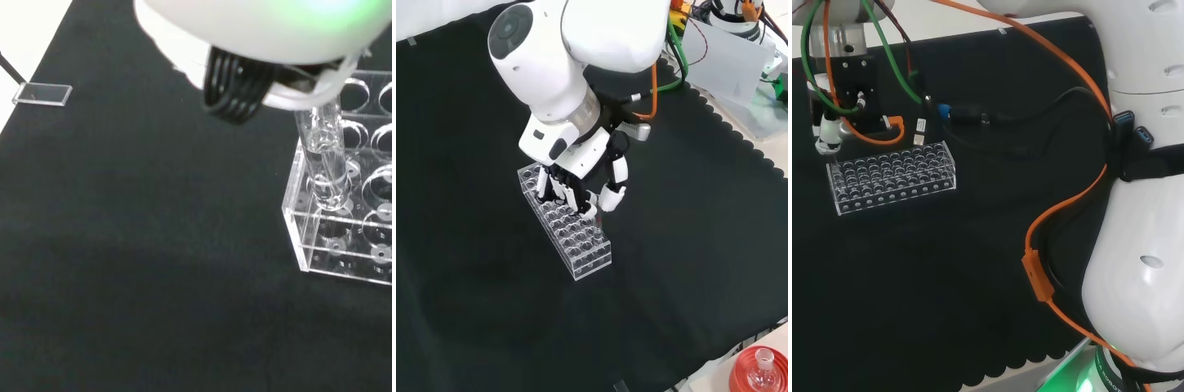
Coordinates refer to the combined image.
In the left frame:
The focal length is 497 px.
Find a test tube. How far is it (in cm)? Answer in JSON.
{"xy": [326, 159], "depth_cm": 21.0}
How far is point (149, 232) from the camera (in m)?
0.308
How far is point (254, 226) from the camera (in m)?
0.295
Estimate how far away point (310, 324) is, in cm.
26.1
